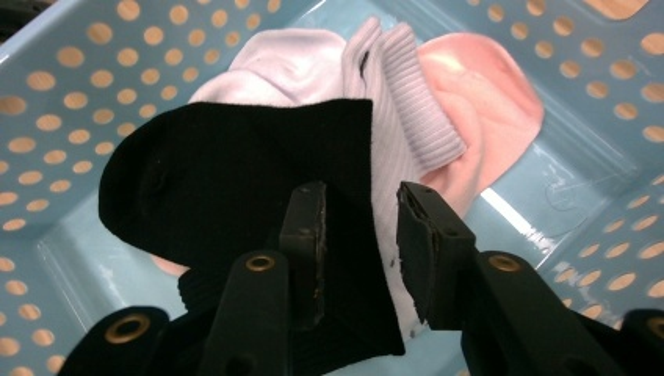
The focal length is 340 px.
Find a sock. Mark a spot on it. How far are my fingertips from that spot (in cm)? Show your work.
Where the fingertips would meet: pixel (358, 207), depth ≈ 11.2 cm
Sock: pixel (484, 94), depth ≈ 16.7 cm
Forward = object depth - fingertip depth = 16.7 - 11.2 = 5.5 cm
Right of the fingertips ≈ 6.7 cm
Down from the fingertips ≈ -5.2 cm
Total distance = √(forward² + right² + down²) = √(5.5² + 6.7² + (-5.2)²) = 10.1 cm
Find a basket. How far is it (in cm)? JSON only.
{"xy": [107, 63], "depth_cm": 14.8}
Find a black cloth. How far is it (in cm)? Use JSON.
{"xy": [204, 171], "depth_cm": 16.9}
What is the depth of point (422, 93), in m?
0.157
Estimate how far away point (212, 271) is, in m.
0.161
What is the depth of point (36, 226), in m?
0.185
